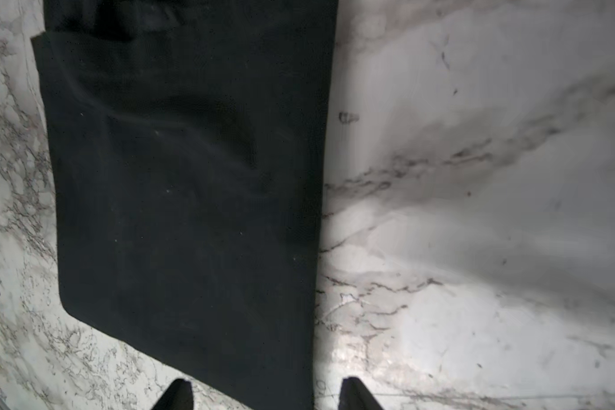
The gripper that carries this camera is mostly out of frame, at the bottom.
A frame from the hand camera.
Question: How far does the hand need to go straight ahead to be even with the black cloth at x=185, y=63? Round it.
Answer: To be level with the black cloth at x=185, y=63, the gripper must still advance 11 centimeters.

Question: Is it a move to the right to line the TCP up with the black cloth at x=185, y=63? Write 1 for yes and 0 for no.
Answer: 0

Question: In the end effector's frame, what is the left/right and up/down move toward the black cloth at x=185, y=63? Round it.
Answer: The in-plane displacement from the gripper axis to the black cloth at x=185, y=63 amounts to 4 centimeters to the left and 9 centimeters up.

